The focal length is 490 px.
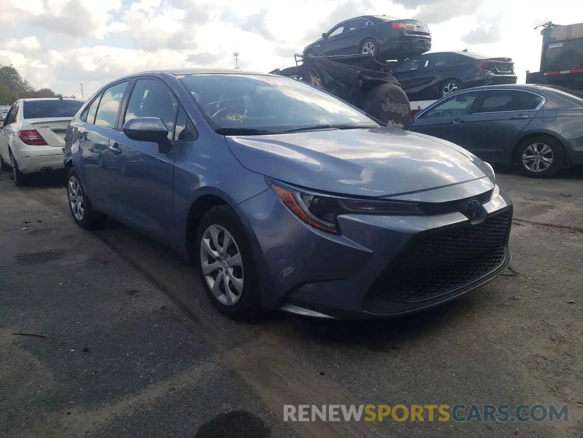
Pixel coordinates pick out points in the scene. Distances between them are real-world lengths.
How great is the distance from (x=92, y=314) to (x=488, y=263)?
260 centimetres

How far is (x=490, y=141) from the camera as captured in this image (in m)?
8.08

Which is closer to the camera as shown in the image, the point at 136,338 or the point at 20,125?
the point at 136,338

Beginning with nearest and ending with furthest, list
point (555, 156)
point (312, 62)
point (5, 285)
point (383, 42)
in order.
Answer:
point (5, 285) → point (555, 156) → point (312, 62) → point (383, 42)

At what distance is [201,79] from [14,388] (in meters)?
2.49

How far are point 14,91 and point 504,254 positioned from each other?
85.1m

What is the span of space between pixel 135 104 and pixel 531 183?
229 inches

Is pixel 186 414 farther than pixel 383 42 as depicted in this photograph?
No

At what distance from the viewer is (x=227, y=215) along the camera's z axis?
296cm

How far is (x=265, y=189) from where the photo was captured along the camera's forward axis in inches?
108

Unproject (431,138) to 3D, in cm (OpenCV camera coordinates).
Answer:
(103, -59, 361)

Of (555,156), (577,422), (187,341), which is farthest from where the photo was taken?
(555,156)

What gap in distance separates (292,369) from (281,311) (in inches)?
13.4

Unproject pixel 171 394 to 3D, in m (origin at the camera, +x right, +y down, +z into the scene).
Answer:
(-0.58, 0.85, 2.38)

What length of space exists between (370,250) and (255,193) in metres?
0.74

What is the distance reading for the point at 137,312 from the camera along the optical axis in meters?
3.33

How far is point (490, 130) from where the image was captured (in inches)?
318

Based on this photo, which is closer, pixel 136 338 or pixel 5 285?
pixel 136 338

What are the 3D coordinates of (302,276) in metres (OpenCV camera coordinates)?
(0.06, 0.30, 2.60)

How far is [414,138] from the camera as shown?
138 inches

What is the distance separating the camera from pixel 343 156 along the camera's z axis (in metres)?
2.84

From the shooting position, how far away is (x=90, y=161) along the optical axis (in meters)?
4.86

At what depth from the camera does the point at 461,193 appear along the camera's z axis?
107 inches
